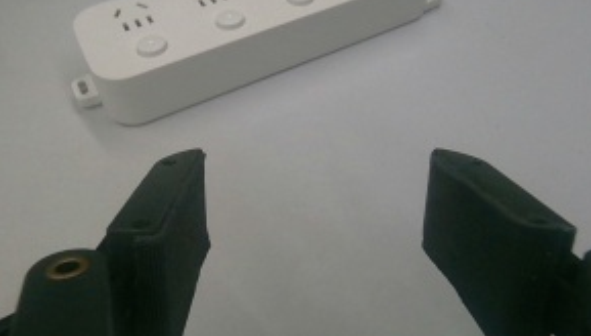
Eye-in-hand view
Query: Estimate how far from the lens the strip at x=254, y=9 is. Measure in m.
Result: 0.23 meters
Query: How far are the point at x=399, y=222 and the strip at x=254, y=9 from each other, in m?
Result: 0.13 meters
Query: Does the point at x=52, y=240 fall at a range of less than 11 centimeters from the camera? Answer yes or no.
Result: no
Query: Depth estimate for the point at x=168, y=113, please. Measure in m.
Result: 0.22 meters
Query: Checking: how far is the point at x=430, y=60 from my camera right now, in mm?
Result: 257 millimeters
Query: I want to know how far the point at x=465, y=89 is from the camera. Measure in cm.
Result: 24 centimeters
